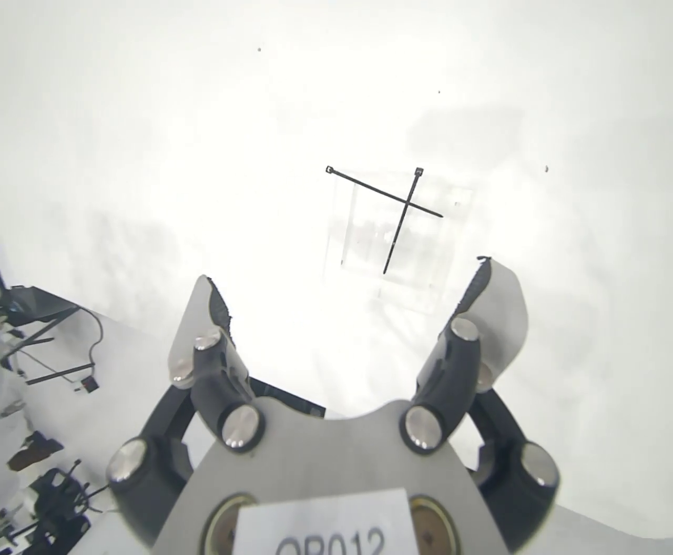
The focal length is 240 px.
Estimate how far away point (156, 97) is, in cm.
24.5
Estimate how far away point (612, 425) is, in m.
0.20
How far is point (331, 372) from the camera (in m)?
0.27
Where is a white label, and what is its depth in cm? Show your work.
Pixel: (329, 525)
Edge pixels: (236, 521), (411, 521)
Apparent size = 411 - 236 = 175 px
Actual size ~ 3.3 cm
Depth = focal length * actual size / apparent size = 240 * 3.3 / 175 = 4.5 cm
